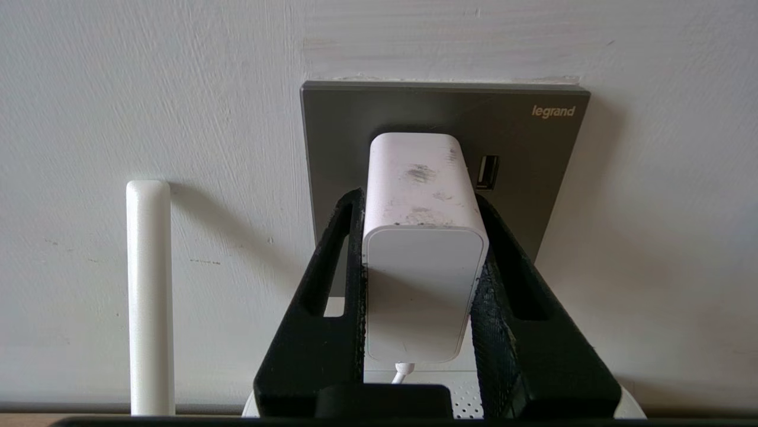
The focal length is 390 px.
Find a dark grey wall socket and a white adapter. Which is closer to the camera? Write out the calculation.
Dark grey wall socket: at (355, 125), depth ≈ 12.0 cm
White adapter: at (421, 236), depth ≈ 9.2 cm
Depths: 9.2 < 12.0
Closer to the camera: white adapter
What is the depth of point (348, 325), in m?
0.077
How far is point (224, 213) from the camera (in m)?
0.150
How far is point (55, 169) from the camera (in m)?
0.140
